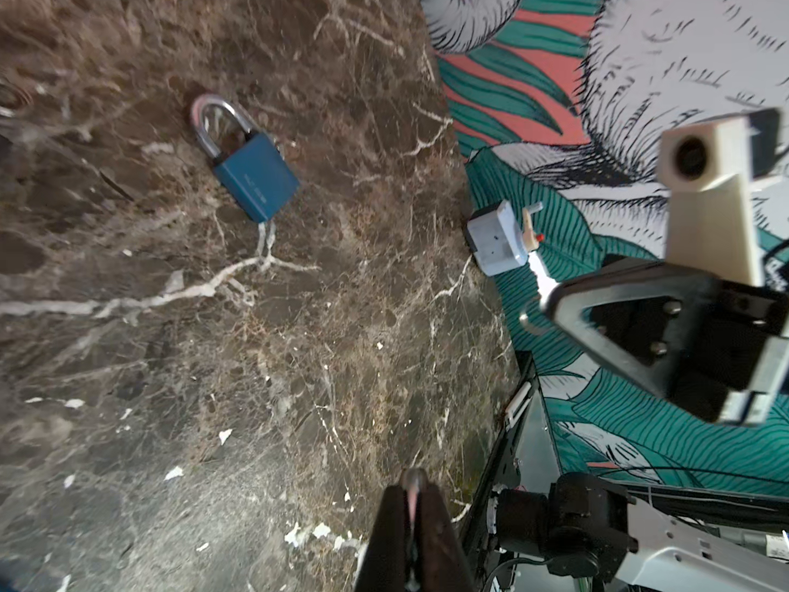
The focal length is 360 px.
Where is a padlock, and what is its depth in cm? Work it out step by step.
Position in the image: (253, 174)
Endpoints: (214, 173), (264, 133)
Span in the image = √((264 − 214)² + (173 − 133)²) = 64 px
Real span ≈ 4.1 cm
Depth = focal length × real span / span in the image = 360 × 4.1 / 64 = 23.1 cm
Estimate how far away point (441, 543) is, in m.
0.071
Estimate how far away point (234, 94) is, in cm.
23.9
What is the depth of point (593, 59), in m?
0.499
